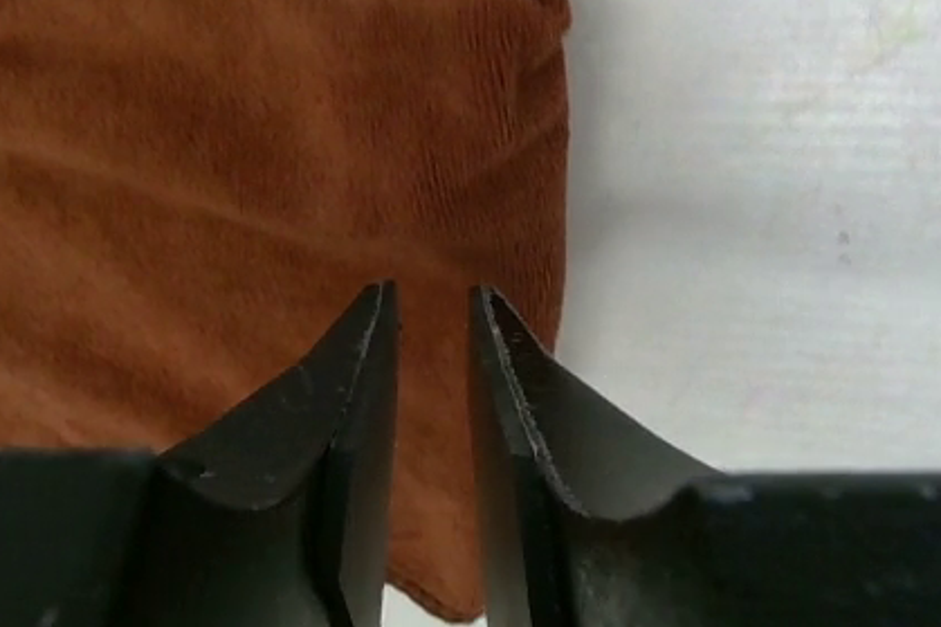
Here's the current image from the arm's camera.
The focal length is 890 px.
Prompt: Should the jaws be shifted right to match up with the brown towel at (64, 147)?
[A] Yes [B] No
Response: [B]

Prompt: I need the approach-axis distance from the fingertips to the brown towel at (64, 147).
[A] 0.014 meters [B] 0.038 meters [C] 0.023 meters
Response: [B]

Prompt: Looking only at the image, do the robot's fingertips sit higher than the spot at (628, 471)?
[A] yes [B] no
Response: [A]

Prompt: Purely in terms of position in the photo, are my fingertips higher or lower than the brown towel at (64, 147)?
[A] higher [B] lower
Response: [B]

